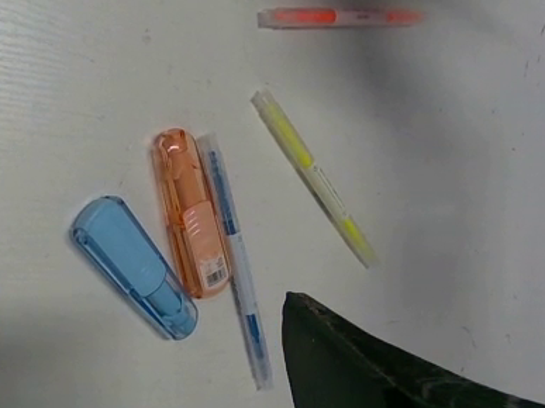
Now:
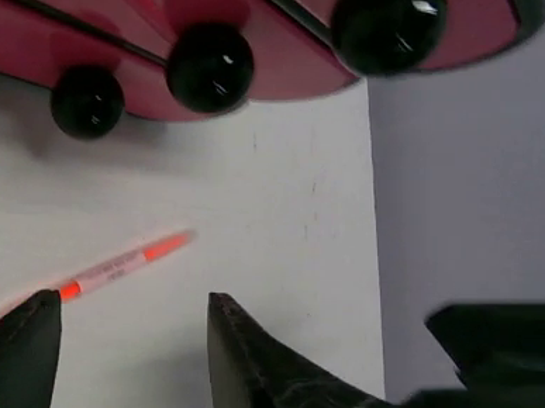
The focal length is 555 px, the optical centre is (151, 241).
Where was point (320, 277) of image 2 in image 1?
[533, 118]
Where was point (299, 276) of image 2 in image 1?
[513, 106]
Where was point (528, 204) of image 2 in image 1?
out of view
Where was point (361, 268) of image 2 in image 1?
out of view
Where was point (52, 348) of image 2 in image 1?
on the gripper
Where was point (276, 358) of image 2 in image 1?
on the gripper
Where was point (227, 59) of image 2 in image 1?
out of view
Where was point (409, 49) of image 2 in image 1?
out of view
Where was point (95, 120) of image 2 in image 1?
out of view
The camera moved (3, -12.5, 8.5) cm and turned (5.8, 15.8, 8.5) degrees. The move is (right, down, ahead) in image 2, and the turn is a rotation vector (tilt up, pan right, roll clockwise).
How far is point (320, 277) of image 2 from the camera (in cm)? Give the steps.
Same point in image 1: (533, 118)
Lens distortion: too large to triangulate
Estimated depth ~ 48.3 cm
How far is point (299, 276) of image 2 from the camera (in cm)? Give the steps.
Same point in image 1: (513, 106)
Lens distortion: small
Without the rotation = (513, 106) rotated by (-5.8, -15.8, -8.5) degrees = (304, 142)
Shift in y = 142 - 276 = -134 px
Pixels from centre = 142 - 241 = -99 px
Depth = (focal length * move down - pixels from centre * move ahead) / shift = (555 * (-12.5) - (-99) * 8.5) / (-134) = (-6937.5 - (-841.5)) / (-134) = -6096 / (-134) = 45.5 cm
